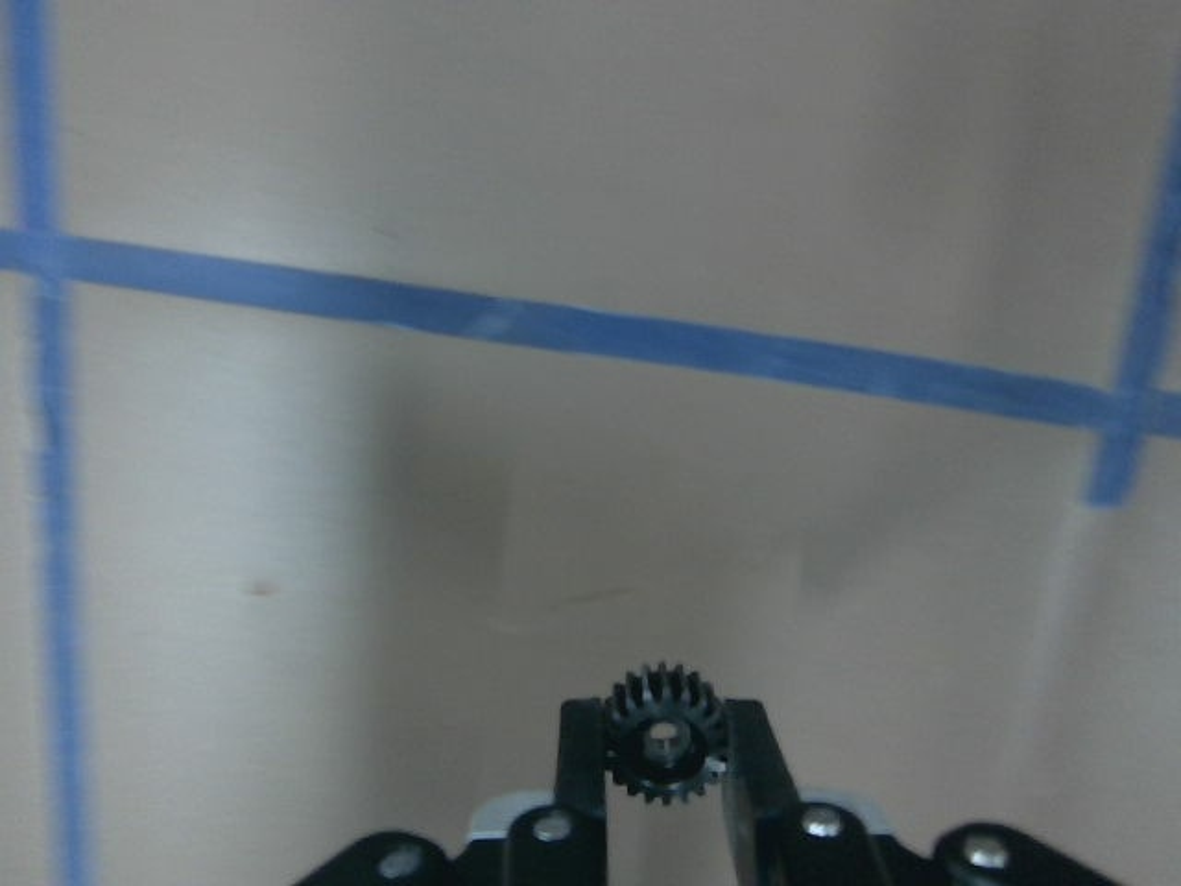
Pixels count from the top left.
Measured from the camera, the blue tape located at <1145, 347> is 184 millimeters away.
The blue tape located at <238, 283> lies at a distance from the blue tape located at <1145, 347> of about 200 millimeters.
